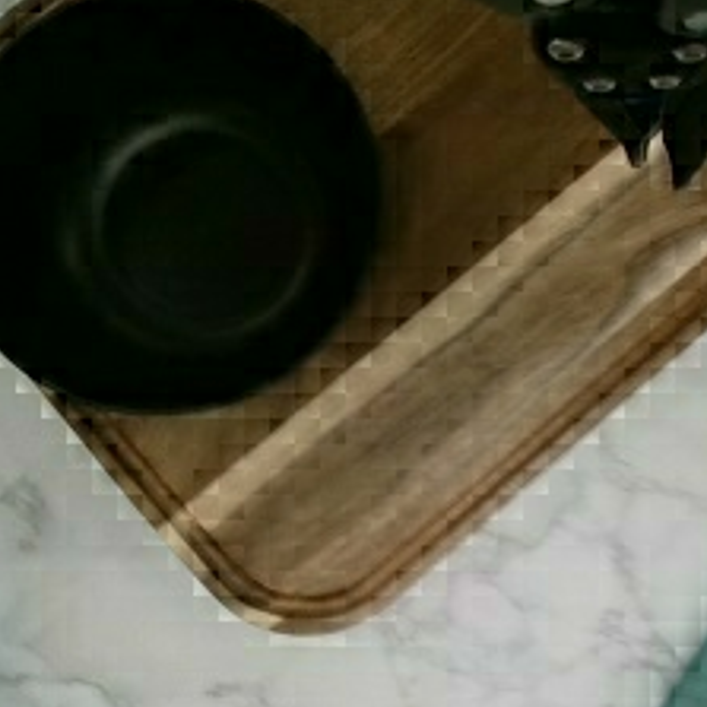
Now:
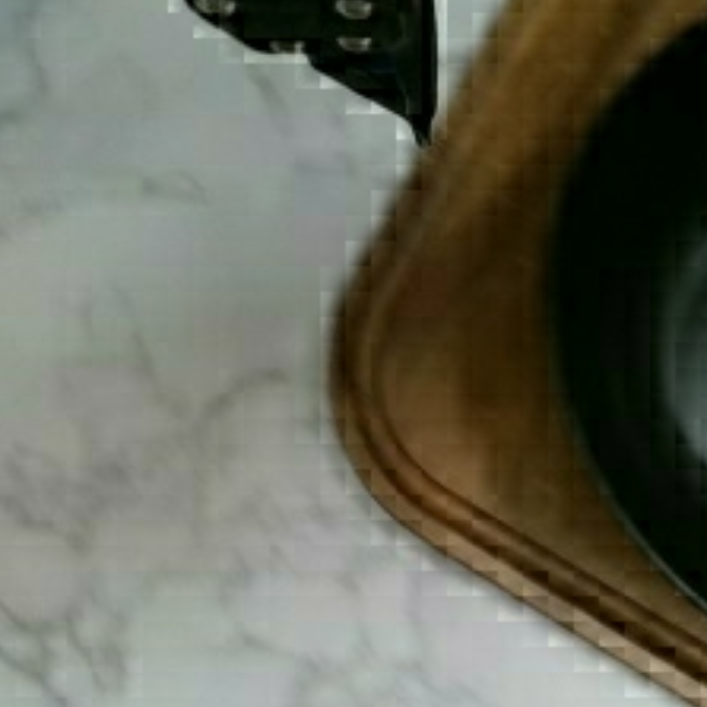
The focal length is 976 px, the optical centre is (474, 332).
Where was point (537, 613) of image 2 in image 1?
out of view
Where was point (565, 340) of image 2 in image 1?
out of view
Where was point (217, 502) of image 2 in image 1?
out of view
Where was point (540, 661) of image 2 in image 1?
out of view
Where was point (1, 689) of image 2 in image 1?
out of view
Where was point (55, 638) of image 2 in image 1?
out of view
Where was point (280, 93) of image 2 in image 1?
out of view
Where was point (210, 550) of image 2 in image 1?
out of view
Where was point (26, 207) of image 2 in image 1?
out of view
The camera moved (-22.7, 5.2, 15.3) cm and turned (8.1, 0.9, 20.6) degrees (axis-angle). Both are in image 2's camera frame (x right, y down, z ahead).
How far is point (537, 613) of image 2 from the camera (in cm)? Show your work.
In image 1: out of view, so can't triangulate
Depth by eye ~ 28.7 cm
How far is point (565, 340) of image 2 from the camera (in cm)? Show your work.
In image 1: out of view, so can't triangulate
Depth by eye ~ 23.1 cm
